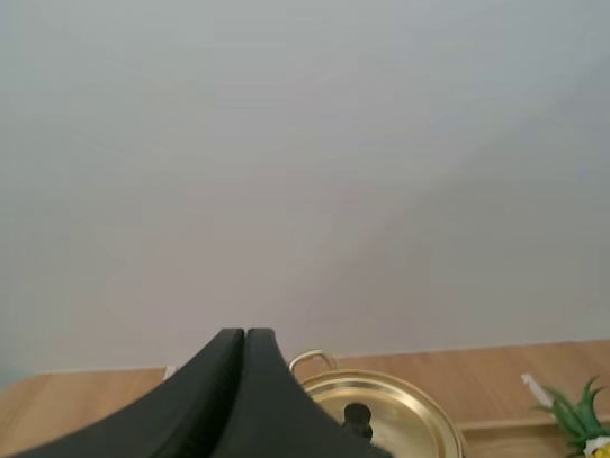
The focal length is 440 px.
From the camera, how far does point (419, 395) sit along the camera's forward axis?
41.5 centimetres

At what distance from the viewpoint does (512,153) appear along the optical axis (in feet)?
1.613

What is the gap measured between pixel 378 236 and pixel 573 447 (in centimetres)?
28.6

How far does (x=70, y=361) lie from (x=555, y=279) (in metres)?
0.637

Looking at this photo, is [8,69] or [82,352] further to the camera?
[82,352]

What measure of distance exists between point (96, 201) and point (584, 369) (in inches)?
24.35

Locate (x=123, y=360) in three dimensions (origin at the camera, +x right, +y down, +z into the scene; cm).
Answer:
(-24.0, 17.4, 56.5)

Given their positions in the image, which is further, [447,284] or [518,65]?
[447,284]

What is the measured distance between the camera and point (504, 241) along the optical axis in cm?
53.4

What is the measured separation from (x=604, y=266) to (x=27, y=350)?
0.746 m

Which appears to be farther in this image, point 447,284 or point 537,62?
point 447,284

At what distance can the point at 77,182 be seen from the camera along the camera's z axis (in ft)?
1.537

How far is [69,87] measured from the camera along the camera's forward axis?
0.431m

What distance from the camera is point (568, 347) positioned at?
0.586 metres

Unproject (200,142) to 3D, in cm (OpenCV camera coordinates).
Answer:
(-11.0, -9.2, 46.2)

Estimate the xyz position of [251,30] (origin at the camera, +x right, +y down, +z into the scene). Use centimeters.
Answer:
(-5.2, -19.2, 42.5)

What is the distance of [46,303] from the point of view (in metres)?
0.524

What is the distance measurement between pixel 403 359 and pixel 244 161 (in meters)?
0.331

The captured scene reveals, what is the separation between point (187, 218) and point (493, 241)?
14.35 inches

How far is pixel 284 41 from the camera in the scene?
16.96 inches

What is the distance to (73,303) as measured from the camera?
1.727 feet
